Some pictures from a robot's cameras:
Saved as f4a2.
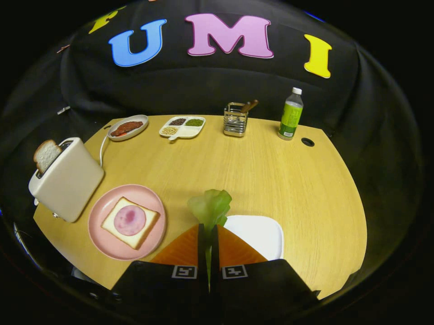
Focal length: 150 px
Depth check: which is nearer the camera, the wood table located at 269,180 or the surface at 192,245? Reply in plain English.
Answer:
The surface at 192,245, I think.
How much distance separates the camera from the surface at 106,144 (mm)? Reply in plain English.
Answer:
Around 518 millimetres.
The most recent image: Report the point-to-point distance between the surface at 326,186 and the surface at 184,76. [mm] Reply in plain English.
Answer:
I'd say 721 millimetres.
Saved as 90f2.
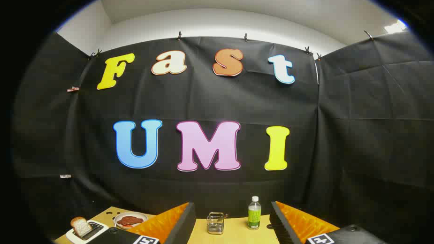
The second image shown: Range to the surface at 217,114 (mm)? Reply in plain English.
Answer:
Somewhere near 887 millimetres.
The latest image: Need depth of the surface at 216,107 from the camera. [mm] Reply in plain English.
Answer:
It's 895 millimetres away.
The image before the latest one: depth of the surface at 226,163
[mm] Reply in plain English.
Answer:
Roughly 406 millimetres.
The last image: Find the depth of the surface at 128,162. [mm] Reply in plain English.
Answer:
Close to 787 millimetres.
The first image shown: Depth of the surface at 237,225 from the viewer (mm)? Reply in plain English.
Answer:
About 265 millimetres.
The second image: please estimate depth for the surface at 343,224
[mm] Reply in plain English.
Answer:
The depth is 447 millimetres.
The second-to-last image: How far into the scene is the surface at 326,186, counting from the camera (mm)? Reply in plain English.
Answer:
The camera is 325 millimetres from the surface at 326,186.
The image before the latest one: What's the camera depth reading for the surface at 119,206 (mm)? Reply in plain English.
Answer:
Maybe 257 millimetres.
